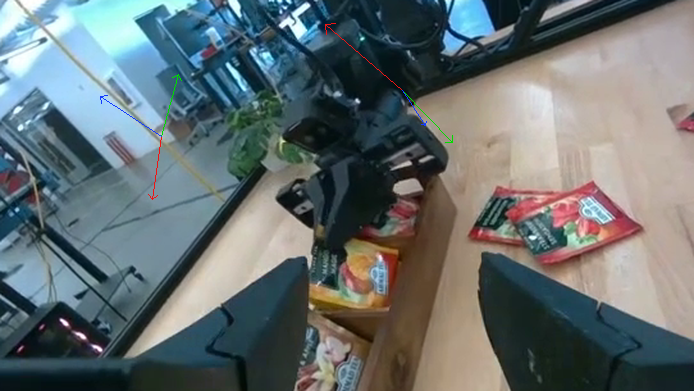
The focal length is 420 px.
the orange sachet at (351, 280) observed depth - 0.34m
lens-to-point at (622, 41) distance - 0.50m
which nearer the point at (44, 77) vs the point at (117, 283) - the point at (117, 283)
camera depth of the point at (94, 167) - 4.29m
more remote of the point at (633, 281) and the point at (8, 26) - the point at (8, 26)
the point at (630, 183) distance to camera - 0.33m
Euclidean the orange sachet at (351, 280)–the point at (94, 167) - 4.76m
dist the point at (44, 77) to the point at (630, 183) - 5.04m
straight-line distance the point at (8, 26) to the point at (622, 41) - 5.08m
